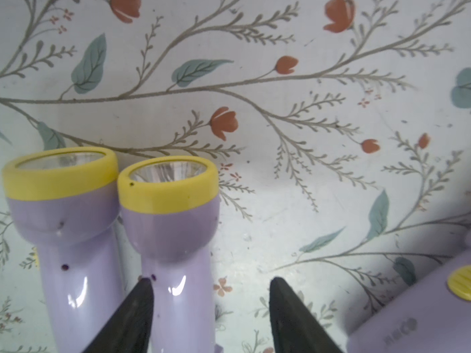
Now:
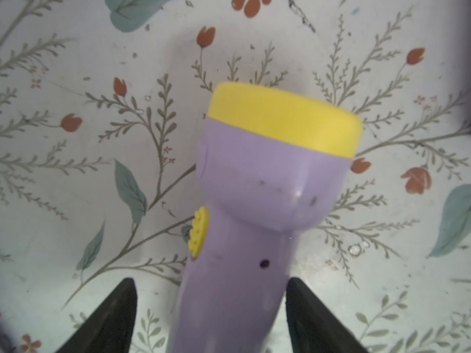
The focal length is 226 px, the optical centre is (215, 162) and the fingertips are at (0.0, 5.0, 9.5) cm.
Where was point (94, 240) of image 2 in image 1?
[327, 236]
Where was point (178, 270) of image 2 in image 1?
[374, 283]
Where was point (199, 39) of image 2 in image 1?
out of view
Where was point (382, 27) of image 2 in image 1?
out of view
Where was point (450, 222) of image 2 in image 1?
out of view
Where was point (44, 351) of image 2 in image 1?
[230, 296]
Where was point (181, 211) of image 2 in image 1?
[405, 246]
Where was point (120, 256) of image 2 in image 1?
[339, 256]
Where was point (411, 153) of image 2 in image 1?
out of view
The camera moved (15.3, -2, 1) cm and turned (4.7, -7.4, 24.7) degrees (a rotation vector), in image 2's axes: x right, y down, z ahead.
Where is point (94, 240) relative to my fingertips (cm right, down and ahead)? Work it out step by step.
Same point in image 1: (327, 236)
Lens distortion: small
Corrected for the turn = (327, 236) rotated by (-4.7, 7.4, -24.7) degrees = (396, 197)
Shift in x = 396 - 94 = 302 px
Pixels from centre = 396 - 215 = 181 px
Depth = (focal length * move right - pixels from centre * move ahead) / shift = (226 * 15.3 - 181 * 1) / 302 = (3457.8 - 181) / 302 = 3276.8 / 302 = 10.9 cm
Right of the camera: about -5.8 cm
Down from the camera: about 3.5 cm
From the fingertips = (right, down, depth) - fingertips = (-5.8, 3.5, 10.9) - (0.0, 5.0, 9.5) = (-5.8, -1.5, 1.4) cm
Between the fingers? no
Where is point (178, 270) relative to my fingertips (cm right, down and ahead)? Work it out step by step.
Same point in image 1: (374, 283)
Lens distortion: small
Corrected for the turn = (374, 283) rotated by (-4.7, 7.4, -24.7) degrees = (478, 225)
Shift in x = 478 - 178 = 300 px
Pixels from centre = 478 - 215 = 263 px
Depth = (focal length * move right - pixels from centre * move ahead) / shift = (226 * 15.3 - 263 * 1) / 300 = (3457.8 - 263) / 300 = 3194.8 / 300 = 10.6 cm
Right of the camera: about -1.7 cm
Down from the camera: about 4.8 cm
From the fingertips = (right, down, depth) - fingertips = (-1.7, 4.8, 10.6) - (0.0, 5.0, 9.5) = (-1.7, -0.2, 1.1) cm
Between the fingers? maybe
